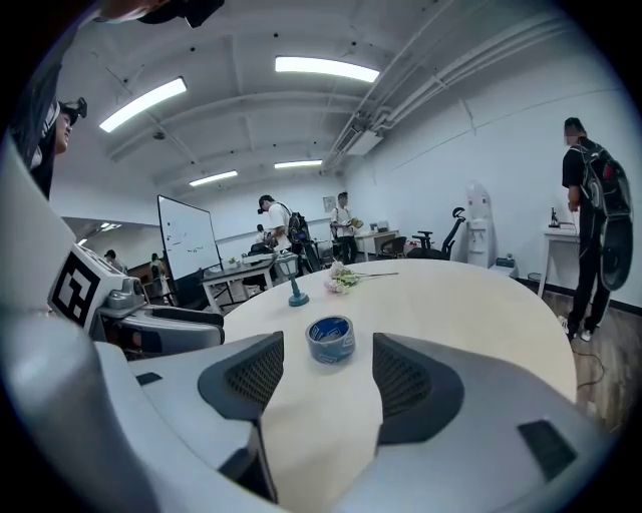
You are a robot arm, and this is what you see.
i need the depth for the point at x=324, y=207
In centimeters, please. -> The depth is 516.7 centimeters.
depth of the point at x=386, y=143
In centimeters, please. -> I'd say 291.2 centimeters.
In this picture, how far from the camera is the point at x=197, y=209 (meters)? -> Looks like 1.818 meters.
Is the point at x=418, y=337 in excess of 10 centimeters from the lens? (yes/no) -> Yes
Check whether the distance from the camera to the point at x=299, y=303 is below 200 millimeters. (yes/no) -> No
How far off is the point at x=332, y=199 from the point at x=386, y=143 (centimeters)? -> Somewhere around 265.4 centimeters.
